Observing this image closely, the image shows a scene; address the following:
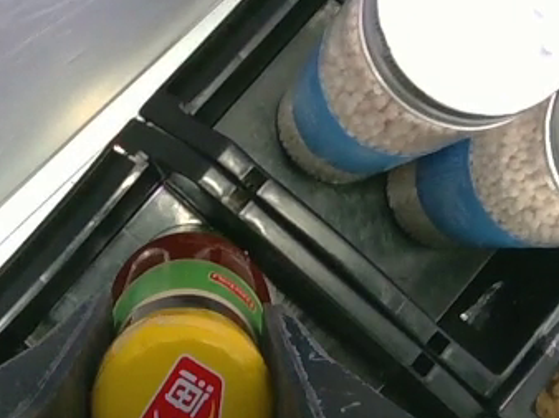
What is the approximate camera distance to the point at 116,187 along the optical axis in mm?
257

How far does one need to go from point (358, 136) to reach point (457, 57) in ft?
0.19

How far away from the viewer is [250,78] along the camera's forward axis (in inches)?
11.81

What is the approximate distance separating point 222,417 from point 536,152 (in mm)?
124

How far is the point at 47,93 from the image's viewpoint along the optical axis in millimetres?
243

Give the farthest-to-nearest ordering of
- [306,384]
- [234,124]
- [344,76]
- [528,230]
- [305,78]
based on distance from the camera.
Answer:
[234,124] → [305,78] → [528,230] → [344,76] → [306,384]

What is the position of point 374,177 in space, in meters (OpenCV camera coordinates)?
(0.045, -0.015, 0.317)

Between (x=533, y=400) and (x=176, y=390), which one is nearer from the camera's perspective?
(x=176, y=390)

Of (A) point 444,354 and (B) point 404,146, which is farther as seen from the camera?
(A) point 444,354

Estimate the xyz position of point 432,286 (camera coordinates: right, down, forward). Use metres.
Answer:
(0.073, 0.038, 0.318)

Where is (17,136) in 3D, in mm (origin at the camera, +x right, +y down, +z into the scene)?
(-106, -30, 256)

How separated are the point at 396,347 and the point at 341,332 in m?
0.03

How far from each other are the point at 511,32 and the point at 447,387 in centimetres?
12.7

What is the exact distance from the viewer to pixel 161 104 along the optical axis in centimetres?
25.9

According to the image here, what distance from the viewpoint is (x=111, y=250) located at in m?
0.29

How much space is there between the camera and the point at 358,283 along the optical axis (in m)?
0.23

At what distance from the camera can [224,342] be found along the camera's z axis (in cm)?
11.2

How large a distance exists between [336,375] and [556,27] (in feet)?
0.39

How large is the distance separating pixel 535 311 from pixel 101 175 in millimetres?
177

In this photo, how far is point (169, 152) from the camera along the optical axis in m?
0.24

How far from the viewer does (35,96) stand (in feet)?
0.78

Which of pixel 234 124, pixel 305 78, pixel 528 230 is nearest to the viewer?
pixel 528 230

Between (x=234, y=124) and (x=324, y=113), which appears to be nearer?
(x=324, y=113)
